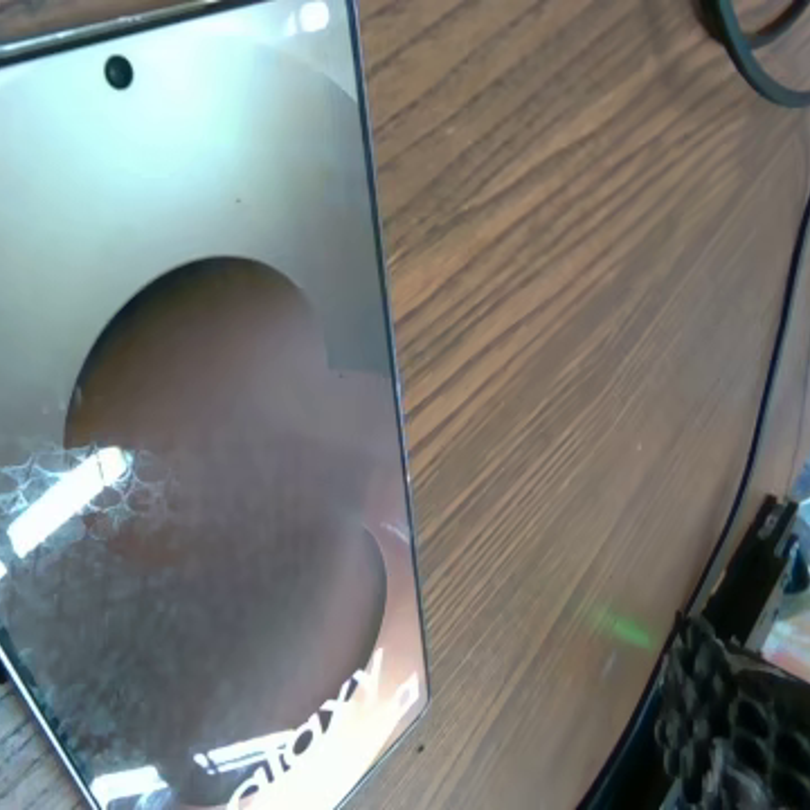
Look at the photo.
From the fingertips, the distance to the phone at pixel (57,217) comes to 6.4 centimetres.
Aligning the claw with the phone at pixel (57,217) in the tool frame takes 3.0 centimetres left and 5.5 centimetres up.
